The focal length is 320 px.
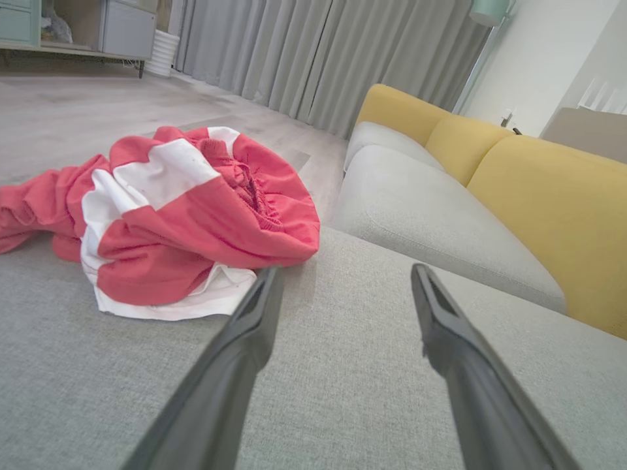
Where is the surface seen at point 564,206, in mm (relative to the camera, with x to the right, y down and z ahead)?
(762, -89, 892)

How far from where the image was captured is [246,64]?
3.52 m

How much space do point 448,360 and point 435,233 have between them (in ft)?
2.19

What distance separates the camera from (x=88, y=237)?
0.735 ft

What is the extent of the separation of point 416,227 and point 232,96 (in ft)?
10.52

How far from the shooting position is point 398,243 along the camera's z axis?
0.66 m

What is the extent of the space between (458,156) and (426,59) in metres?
2.01

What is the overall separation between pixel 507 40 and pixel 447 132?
4.046ft

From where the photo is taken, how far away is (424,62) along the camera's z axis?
3.31 meters

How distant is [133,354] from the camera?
0.677 feet

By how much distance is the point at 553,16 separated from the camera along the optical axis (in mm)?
1993

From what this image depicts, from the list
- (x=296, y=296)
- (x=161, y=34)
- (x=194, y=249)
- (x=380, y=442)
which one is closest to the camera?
(x=380, y=442)

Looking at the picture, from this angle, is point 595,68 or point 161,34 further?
point 161,34

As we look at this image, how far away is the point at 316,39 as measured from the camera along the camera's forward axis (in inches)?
131.73

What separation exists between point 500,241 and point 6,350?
3.013ft

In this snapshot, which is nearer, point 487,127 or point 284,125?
point 487,127

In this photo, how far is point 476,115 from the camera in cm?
270.7

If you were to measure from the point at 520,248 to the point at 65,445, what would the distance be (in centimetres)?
97.6

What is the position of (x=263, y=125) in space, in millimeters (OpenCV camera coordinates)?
(-408, -909, 2749)

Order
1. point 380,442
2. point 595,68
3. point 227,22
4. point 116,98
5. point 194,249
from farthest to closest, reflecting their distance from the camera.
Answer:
point 227,22 → point 116,98 → point 595,68 → point 194,249 → point 380,442

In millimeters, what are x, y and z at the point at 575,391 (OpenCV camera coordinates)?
(267, 160, 288)

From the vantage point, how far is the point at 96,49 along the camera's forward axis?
2.15 meters

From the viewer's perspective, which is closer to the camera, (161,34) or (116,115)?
(116,115)
